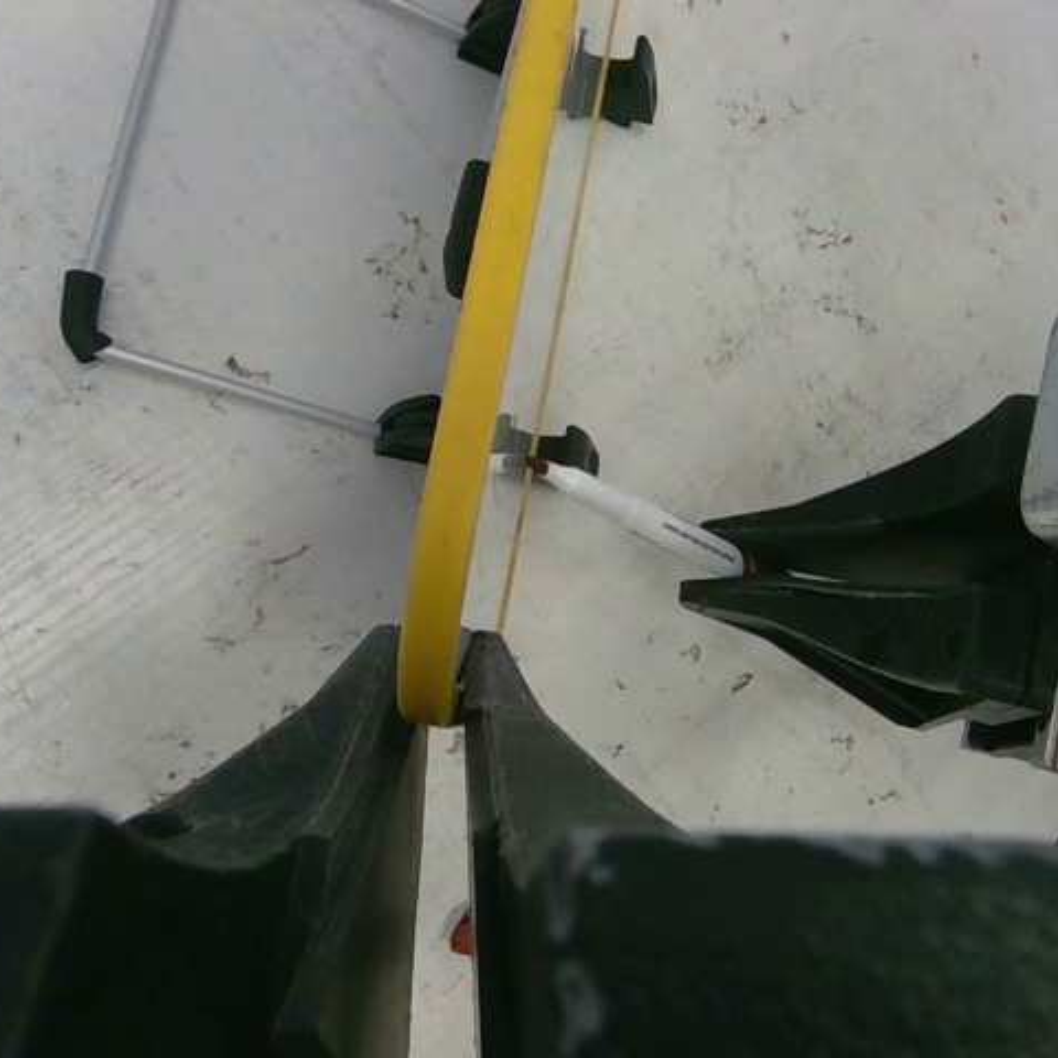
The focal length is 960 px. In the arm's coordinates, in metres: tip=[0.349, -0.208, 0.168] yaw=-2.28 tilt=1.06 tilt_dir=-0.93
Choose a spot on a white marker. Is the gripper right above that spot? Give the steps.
White marker: at (624, 508)
Where the gripper would land: (276, 656)
Gap right in the picture ~ 0.088 m
Gap up in the picture ~ 0.043 m
Picture right, in the arm's axes = (cos(yaw), sin(yaw)) = (cos(-2.28), sin(-2.28)) = (-0.651, -0.759)
Picture up, in the arm's axes = (-sin(yaw), cos(yaw)) = (0.759, -0.651)
Move = gap right * picture right + gap up * picture up = 0.088 * (-0.651, -0.759) + 0.043 * (0.759, -0.651) = (-0.025, -0.095) m
New position = tip + move = (0.349, -0.208) + (-0.025, -0.095) = (0.324, -0.303) m
Length of the move = sqrt((-0.025)**2 + (-0.095)**2) = 0.098 m
Lined up (within 0.02 m)? 0.098 >= 0.02, so no
